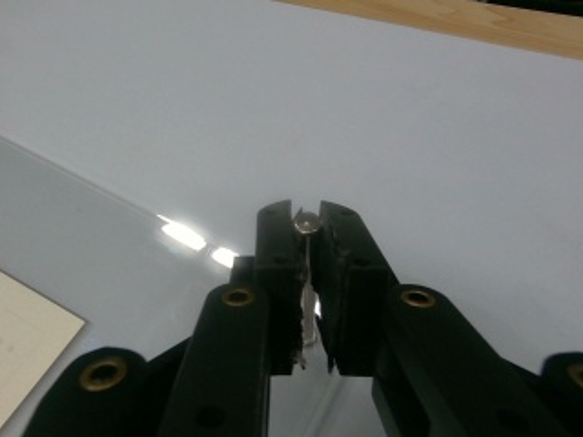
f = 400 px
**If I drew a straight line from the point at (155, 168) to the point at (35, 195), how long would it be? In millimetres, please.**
61 mm

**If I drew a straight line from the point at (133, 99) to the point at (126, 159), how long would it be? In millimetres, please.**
53 mm

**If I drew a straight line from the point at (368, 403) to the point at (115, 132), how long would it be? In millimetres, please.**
186 mm

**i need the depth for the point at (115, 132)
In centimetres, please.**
21.5 cm

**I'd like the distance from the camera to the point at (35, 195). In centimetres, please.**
18.8 cm

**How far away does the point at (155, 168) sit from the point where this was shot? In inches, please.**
7.7 in

